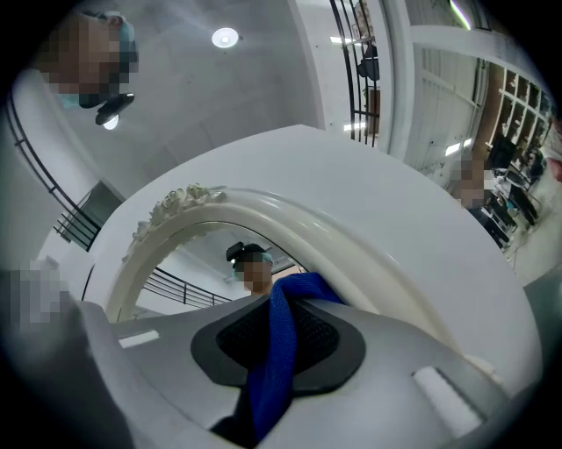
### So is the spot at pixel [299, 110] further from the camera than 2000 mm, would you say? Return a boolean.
true

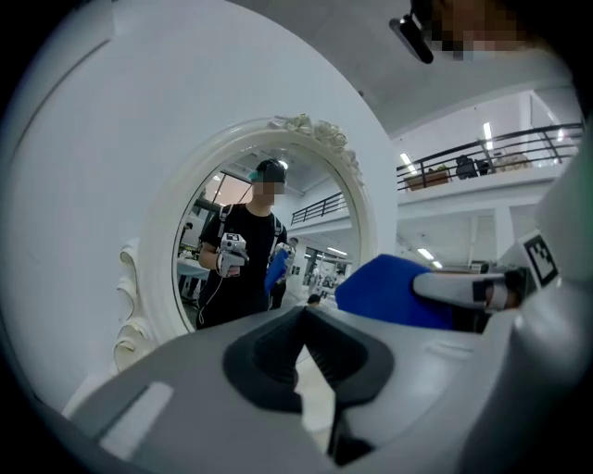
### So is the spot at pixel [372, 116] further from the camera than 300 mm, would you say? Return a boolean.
true

